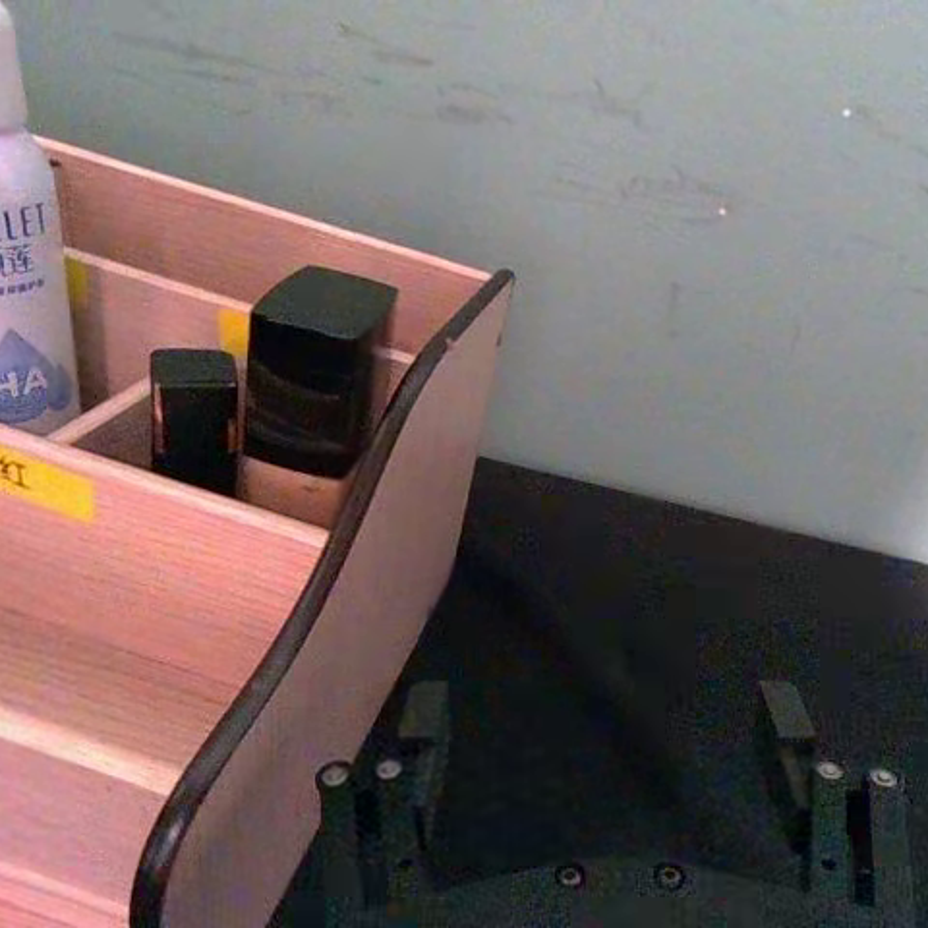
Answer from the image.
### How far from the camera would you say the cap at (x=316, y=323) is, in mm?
174 mm

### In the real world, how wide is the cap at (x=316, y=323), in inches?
1.2 in

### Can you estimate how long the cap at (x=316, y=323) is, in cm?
5.2 cm

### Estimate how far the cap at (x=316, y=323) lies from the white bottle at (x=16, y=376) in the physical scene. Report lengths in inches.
3.5 in

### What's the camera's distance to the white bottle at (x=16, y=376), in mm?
197 mm

